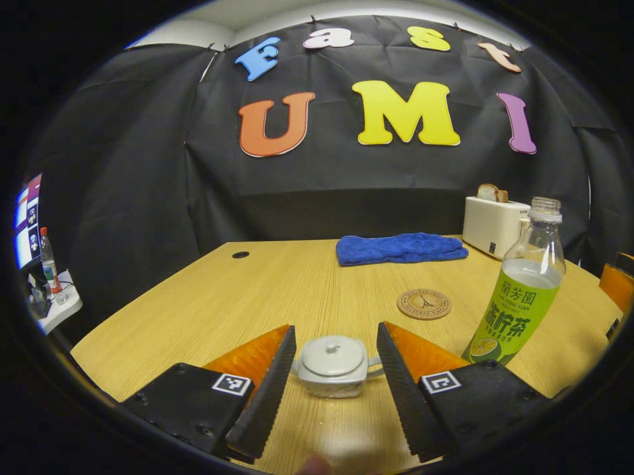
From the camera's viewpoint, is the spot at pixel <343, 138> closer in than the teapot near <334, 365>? no
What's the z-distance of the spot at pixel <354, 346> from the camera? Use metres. about 0.149 m
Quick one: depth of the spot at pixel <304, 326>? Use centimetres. about 27.5 cm
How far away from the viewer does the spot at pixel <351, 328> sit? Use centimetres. about 26.4 cm
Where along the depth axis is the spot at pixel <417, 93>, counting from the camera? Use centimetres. about 50.7 cm
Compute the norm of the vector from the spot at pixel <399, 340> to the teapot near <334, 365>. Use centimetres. about 5.9 cm
